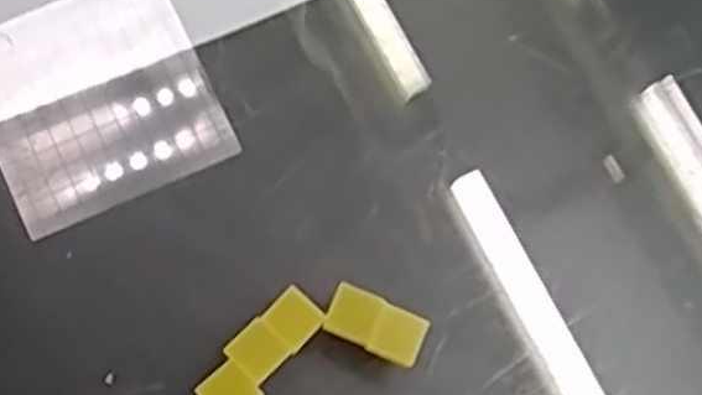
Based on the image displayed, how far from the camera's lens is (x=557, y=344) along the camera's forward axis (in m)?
0.881

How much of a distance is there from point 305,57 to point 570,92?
0.914ft

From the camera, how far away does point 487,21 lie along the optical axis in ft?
3.404

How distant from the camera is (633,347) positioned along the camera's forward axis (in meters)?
1.041

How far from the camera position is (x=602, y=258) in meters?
1.034

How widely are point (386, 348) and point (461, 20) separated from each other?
870mm

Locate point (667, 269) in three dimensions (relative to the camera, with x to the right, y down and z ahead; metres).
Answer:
(0.310, 0.072, 1.019)

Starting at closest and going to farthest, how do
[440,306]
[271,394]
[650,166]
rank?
[271,394]
[440,306]
[650,166]

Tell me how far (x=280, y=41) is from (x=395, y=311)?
0.730 meters

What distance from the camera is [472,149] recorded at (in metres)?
1.057

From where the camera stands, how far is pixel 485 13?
103.7 centimetres

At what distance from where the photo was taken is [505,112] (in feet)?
3.428

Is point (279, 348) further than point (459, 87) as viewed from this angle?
No

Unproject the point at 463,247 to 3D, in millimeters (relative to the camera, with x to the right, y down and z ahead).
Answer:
(101, 46, 917)

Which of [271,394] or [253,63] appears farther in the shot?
[253,63]

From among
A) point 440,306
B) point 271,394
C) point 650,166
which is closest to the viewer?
point 271,394

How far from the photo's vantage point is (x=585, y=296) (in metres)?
1.048

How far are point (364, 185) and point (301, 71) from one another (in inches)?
4.80

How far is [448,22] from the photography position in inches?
41.23

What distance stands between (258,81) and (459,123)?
247mm

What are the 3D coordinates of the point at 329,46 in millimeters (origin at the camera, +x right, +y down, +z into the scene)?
(-21, -141, 927)

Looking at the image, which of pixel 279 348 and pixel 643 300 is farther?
pixel 643 300

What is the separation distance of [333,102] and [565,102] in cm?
24.7
